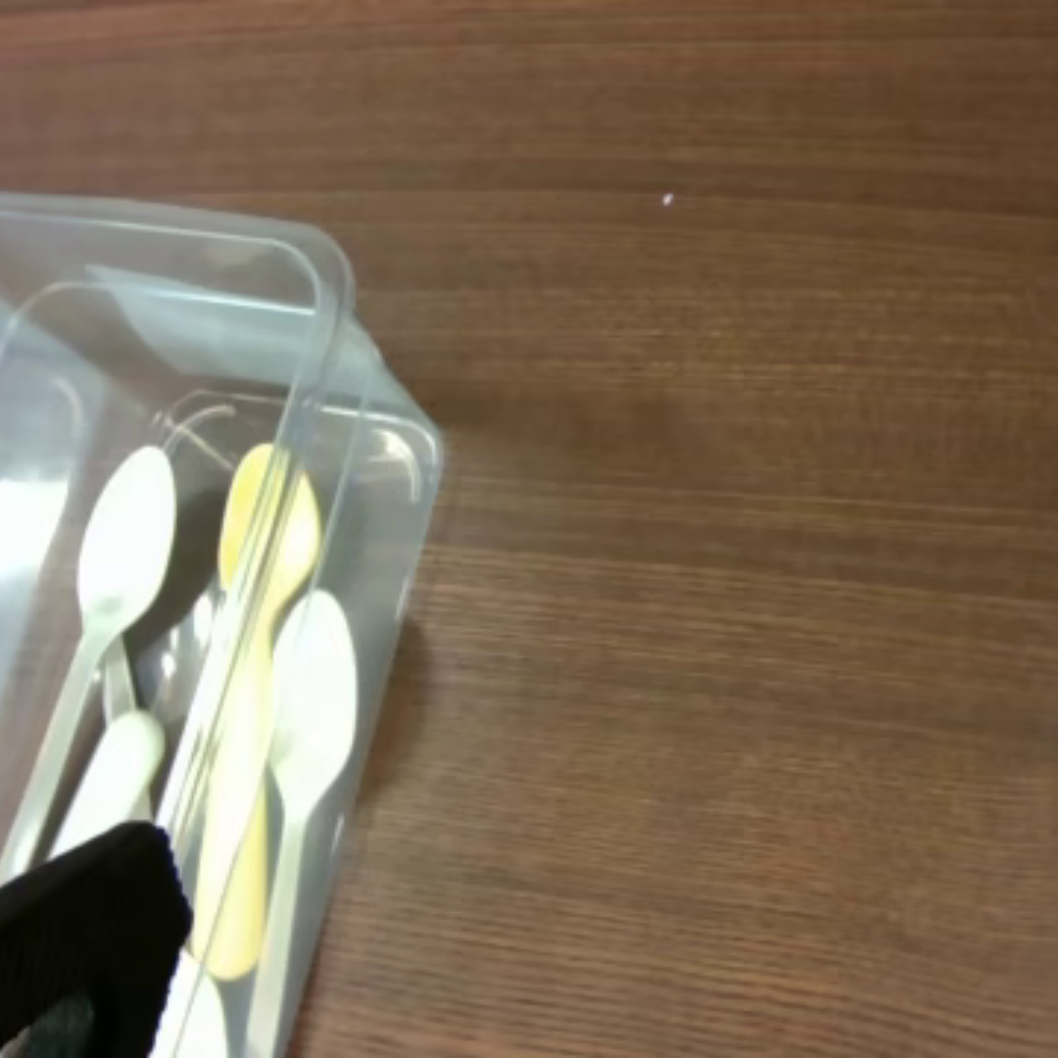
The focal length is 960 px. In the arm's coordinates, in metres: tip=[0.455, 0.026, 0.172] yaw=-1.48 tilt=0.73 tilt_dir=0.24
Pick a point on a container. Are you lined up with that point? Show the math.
Container: at (24, 336)
Spot straight below the gripper: (729, 838)
Offset right in the image ≈ -0.206 m
Offset up in the image ≈ 0.142 m
Image right, in the arm's axes = (cos(yaw), sin(yaw)) = (cos(-1.48), sin(-1.48)) = (0.091, -0.996)
Image up, in the arm's axes = (-sin(yaw), cos(yaw)) = (0.996, 0.091)
Move = offset right × image right + offset up × image up = -0.206 × (0.091, -0.996) + 0.142 × (0.996, 0.091) = (0.123, 0.218) m
New position = tip + move = (0.455, 0.026) + (0.123, 0.218) = (0.578, 0.244) m
Length of the move = √(0.123² + 0.218²) = 0.250 m
Lined up (within 0.02 m)? 0.250 ≥ 0.02, so no
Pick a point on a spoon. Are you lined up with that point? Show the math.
Spoon: at (136, 509)
Spot straight below the gripper: (729, 838)
Offset right in the image ≈ -0.186 m
Offset up in the image ≈ 0.097 m
Image right, in the arm's axes = (cos(yaw), sin(yaw)) = (cos(-1.48), sin(-1.48)) = (0.091, -0.996)
Image up, in the arm's axes = (-sin(yaw), cos(yaw)) = (0.996, 0.091)
Move = offset right × image right + offset up × image up = -0.186 × (0.091, -0.996) + 0.097 × (0.996, 0.091) = (0.080, 0.194) m
New position = tip + move = (0.455, 0.026) + (0.080, 0.194) = (0.535, 0.220) m
Length of the move = √(0.080² + 0.194²) = 0.210 m
Lined up (within 0.02 m)? 0.210 ≥ 0.02, so no
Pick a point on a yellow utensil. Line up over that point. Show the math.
Yellow utensil: at (227, 909)
Spot straight below the gripper: (729, 838)
Offset right in the image ≈ -0.144 m
Offset up in the image ≈ -0.021 m
Image right, in the arm's axes = (cos(yaw), sin(yaw)) = (cos(-1.48), sin(-1.48)) = (0.091, -0.996)
Image up, in the arm's axes = (-sin(yaw), cos(yaw)) = (0.996, 0.091)
Move = offset right × image right + offset up × image up = -0.144 × (0.091, -0.996) + (-0.021) × (0.996, 0.091) = (-0.034, 0.142) m
New position = tip + move = (0.455, 0.026) + (-0.034, 0.142) = (0.421, 0.168) m
Length of the move = √((-0.034)² + 0.142²) = 0.146 m
Lined up to begin with (within 0.02 m)? 0.146 ≥ 0.02, so no
